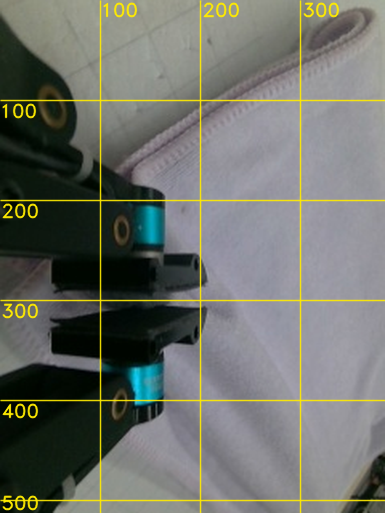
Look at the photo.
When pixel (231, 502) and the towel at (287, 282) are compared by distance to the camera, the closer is the towel at (287, 282).
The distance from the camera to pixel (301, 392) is 23.9 centimeters.
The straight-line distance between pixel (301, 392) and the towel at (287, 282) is 9.5 centimeters.
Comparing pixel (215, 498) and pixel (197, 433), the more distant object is pixel (215, 498).
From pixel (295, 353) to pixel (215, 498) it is 10.3 centimeters.
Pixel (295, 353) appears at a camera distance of 21.9 centimeters.
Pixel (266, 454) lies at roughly 20.4 centimeters from the camera.
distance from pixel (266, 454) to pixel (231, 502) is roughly 5.4 centimeters
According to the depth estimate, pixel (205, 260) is 14.9 centimeters from the camera.
